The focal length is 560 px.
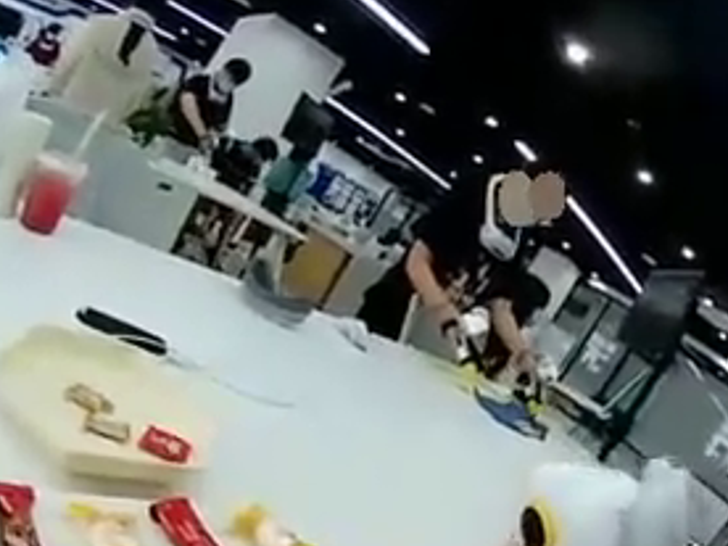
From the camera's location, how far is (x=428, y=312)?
5.650 feet

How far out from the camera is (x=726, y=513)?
403.6 centimetres

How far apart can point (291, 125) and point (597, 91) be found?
2381 mm

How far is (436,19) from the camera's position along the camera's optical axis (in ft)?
14.62

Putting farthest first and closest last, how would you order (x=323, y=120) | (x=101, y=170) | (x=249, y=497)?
(x=323, y=120) → (x=101, y=170) → (x=249, y=497)

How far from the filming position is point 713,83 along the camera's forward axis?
297.6cm

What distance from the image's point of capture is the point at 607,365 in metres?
5.36

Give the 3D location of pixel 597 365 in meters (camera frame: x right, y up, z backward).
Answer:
(2.445, -0.885, -5.420)

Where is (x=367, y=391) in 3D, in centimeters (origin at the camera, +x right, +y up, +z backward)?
(0.7, -21.2, -98.1)

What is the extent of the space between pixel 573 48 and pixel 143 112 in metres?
2.96

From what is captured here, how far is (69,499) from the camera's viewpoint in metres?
0.32

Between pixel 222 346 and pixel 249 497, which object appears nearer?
pixel 249 497

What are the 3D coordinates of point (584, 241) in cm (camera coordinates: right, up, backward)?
(233.2, 41.0, -564.8)

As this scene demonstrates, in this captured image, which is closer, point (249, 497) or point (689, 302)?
point (249, 497)

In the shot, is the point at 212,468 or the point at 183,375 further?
the point at 183,375

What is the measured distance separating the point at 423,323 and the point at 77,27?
190.5 cm

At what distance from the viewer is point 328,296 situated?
16.274ft

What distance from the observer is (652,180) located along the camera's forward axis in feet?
15.14

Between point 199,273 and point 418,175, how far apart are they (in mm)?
4952

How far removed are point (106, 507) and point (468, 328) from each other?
4.799ft

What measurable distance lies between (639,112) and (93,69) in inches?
146.95

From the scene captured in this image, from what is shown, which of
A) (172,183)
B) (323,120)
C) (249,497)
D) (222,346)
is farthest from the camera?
(323,120)

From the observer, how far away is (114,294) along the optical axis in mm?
750
